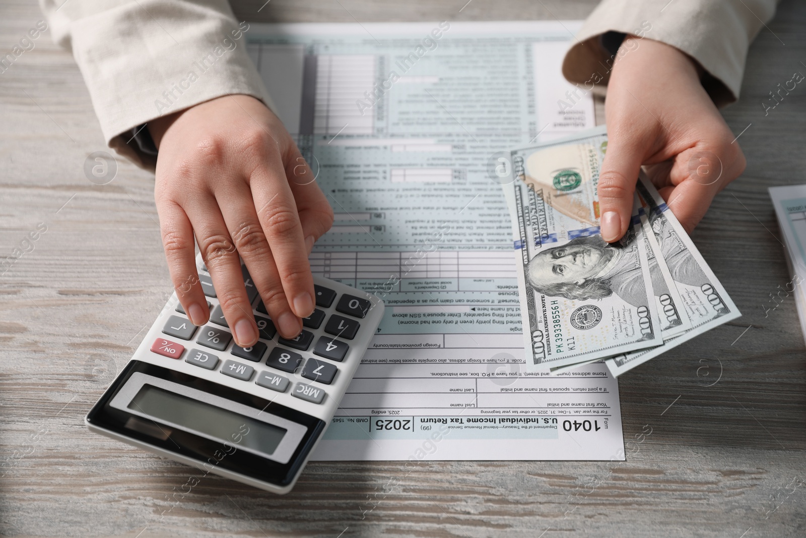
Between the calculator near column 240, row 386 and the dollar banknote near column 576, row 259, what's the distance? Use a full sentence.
The real-world distance between the calculator near column 240, row 386 and the dollar banknote near column 576, row 259 is approximately 18.7 cm.

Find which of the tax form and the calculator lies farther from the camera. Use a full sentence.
Comparing the calculator and the tax form, the more distant object is the tax form.

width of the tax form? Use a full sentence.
The breadth of the tax form is about 18.8 cm.

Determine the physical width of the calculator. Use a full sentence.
To fit around the calculator, the fingers should spread 11.8 cm.

